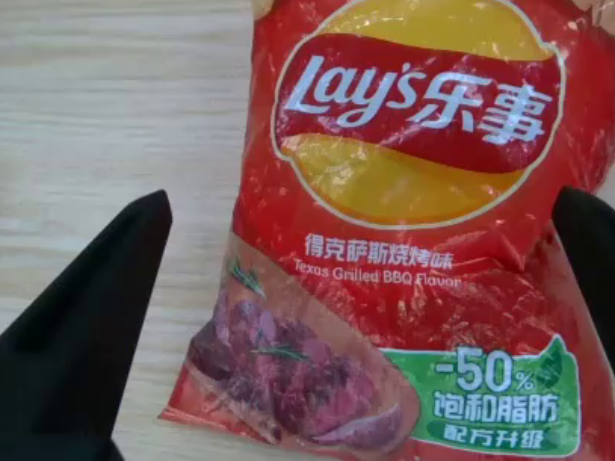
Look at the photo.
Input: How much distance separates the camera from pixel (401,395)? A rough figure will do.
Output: 6 inches.
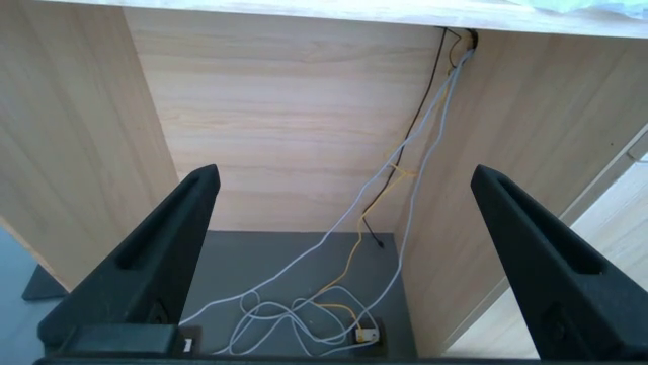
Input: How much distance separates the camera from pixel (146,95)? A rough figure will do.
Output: 32 inches.
